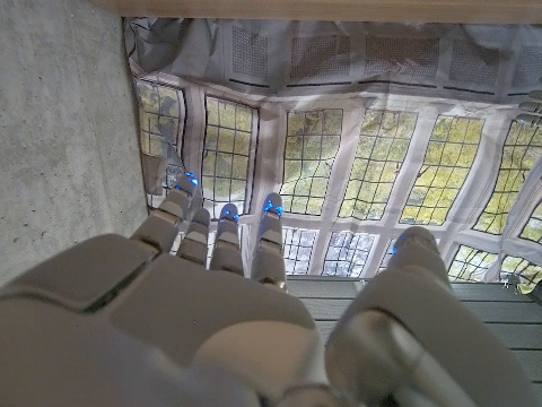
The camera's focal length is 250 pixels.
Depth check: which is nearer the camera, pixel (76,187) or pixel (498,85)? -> pixel (76,187)
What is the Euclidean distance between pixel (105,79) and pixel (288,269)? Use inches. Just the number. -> 33.0
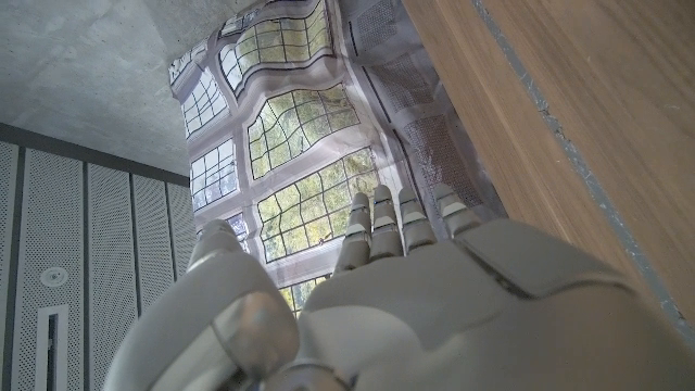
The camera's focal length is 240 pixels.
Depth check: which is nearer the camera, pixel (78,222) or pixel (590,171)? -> pixel (590,171)
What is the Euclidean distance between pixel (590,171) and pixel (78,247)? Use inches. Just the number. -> 64.4
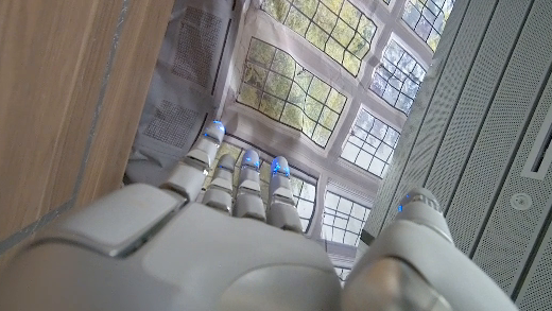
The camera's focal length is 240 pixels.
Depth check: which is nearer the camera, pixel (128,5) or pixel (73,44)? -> pixel (73,44)
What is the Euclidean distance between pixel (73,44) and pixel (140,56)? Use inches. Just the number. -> 9.4
